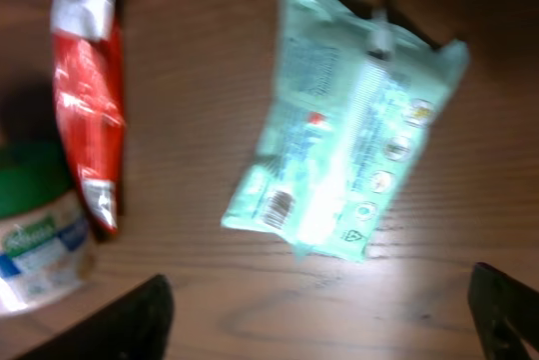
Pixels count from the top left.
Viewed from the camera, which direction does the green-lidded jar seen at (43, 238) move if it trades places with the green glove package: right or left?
right
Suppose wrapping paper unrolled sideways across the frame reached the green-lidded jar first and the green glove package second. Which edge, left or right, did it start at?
left
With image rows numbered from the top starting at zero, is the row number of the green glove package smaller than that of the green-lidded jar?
yes
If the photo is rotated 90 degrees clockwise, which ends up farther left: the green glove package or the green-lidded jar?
the green-lidded jar
